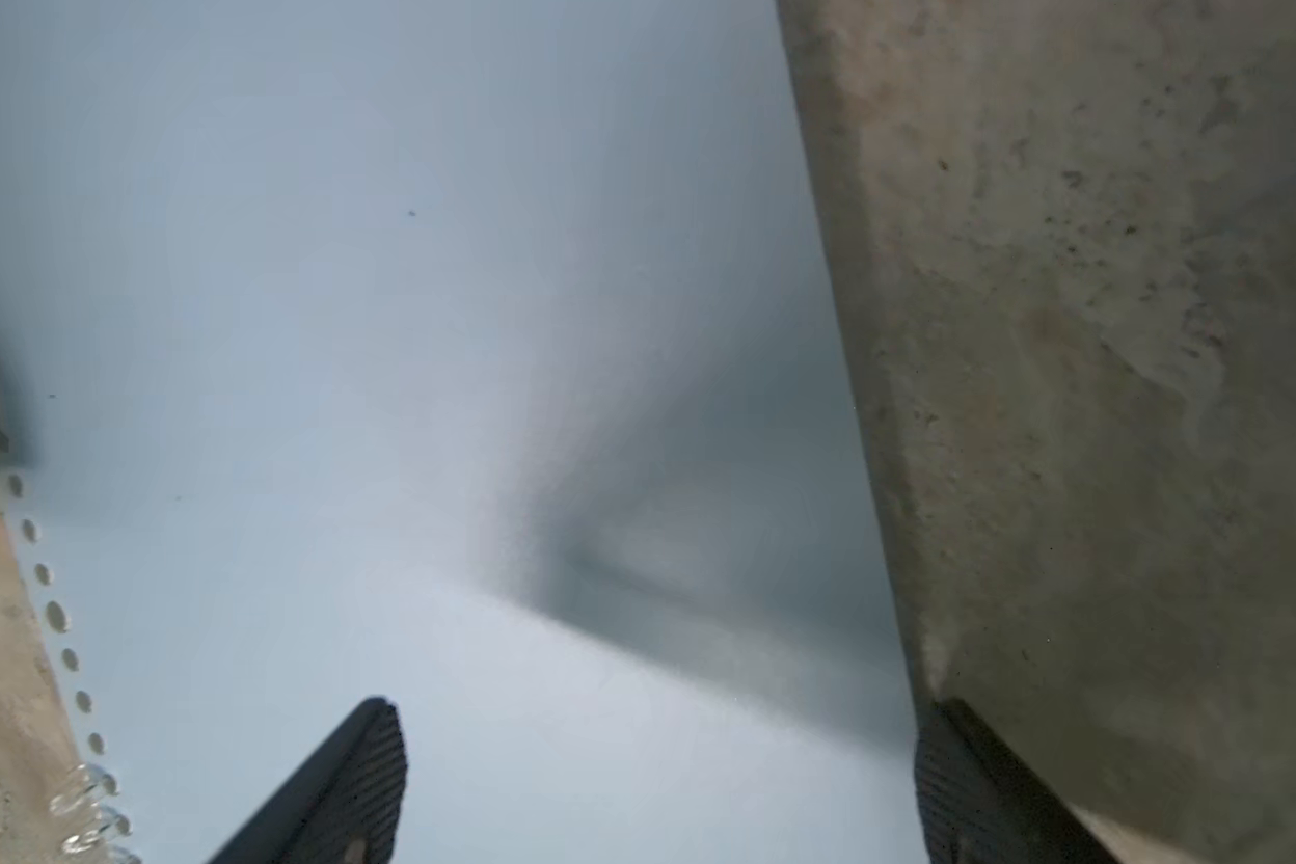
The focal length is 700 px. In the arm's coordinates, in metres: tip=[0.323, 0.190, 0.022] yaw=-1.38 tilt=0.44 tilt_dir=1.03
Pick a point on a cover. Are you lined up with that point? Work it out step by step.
Cover: pixel (336, 216)
Spot straight below the gripper: (683, 667)
Error right in the picture ≈ -0.058 m
Error up in the picture ≈ 0.066 m
Picture right, in the arm's axes = (cos(yaw), sin(yaw)) = (cos(-1.38), sin(-1.38)) = (0.190, -0.982)
Picture up, in the arm's axes = (-sin(yaw), cos(yaw)) = (0.982, 0.190)
Move = error right × picture right + error up × picture up = -0.058 × (0.190, -0.982) + 0.066 × (0.982, 0.190) = (0.054, 0.069) m
Target = tip + move = (0.323, 0.190) + (0.054, 0.069) = (0.377, 0.259) m
Distance to move = √(0.054² + 0.069²) = 0.088 m
Lined up (within 0.02 m)? 0.088 ≥ 0.02, so no
